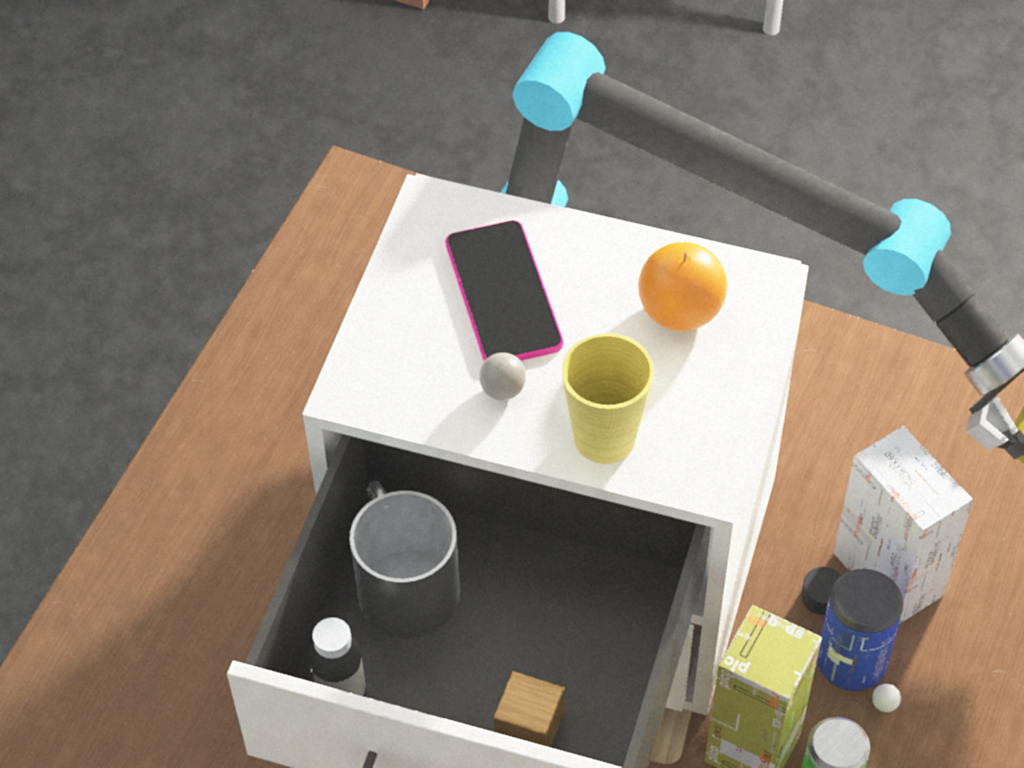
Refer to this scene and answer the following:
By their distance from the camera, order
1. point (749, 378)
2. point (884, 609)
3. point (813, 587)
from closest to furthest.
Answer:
point (749, 378) < point (884, 609) < point (813, 587)

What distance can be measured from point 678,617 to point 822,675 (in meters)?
0.35

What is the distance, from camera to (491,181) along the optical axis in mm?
3628

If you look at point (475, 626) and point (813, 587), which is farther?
point (813, 587)

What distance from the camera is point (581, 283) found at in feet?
6.19

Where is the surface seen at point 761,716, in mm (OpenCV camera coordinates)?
(216, 288, 1873)

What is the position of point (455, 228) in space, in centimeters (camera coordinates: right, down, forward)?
(-5.0, -13.8, 192.3)

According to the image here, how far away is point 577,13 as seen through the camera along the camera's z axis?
3.85m

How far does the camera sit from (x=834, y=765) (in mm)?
1849

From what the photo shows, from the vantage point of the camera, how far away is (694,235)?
3556 millimetres

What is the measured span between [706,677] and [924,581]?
9.28 inches

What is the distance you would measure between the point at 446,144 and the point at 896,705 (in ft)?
6.13

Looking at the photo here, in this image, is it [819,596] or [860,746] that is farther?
[819,596]

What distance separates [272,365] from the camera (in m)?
2.26

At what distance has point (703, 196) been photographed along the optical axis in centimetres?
360.4

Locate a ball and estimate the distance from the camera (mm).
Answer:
(502, 376), 1785 mm

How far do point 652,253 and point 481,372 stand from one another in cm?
18.0

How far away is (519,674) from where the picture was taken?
1797 mm

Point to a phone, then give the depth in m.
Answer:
(504, 291), 1.872 m
